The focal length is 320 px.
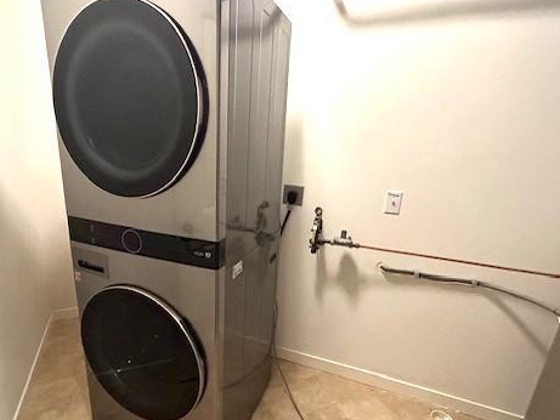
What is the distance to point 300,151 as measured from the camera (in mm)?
1556

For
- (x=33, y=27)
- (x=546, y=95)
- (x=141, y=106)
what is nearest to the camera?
(x=141, y=106)

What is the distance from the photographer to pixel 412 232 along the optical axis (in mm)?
1494

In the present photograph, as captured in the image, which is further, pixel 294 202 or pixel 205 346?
pixel 294 202

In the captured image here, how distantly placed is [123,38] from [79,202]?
1.64 feet

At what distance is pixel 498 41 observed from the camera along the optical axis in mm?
1276

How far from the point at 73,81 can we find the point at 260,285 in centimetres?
94

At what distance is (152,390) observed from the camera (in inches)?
40.8

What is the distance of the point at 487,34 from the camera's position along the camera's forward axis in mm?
1280

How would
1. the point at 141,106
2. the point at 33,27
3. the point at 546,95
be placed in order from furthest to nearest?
the point at 33,27 → the point at 546,95 → the point at 141,106

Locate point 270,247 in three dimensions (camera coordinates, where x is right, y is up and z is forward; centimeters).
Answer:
(-5, -16, 137)

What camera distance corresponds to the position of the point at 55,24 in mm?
841

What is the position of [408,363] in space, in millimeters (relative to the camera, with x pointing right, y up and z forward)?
(630, -775, 1639)

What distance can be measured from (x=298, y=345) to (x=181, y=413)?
90cm

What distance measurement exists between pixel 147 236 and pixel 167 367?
17.7 inches

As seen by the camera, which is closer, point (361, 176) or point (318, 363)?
point (361, 176)

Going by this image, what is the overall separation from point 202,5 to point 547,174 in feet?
4.39

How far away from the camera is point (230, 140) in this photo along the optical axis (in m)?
0.85

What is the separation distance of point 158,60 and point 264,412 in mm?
1520

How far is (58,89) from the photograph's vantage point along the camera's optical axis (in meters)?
0.88

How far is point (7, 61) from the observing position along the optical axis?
1.47 m

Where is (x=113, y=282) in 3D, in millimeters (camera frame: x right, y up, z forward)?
(-549, -239, 977)

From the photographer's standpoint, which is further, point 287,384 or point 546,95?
point 287,384
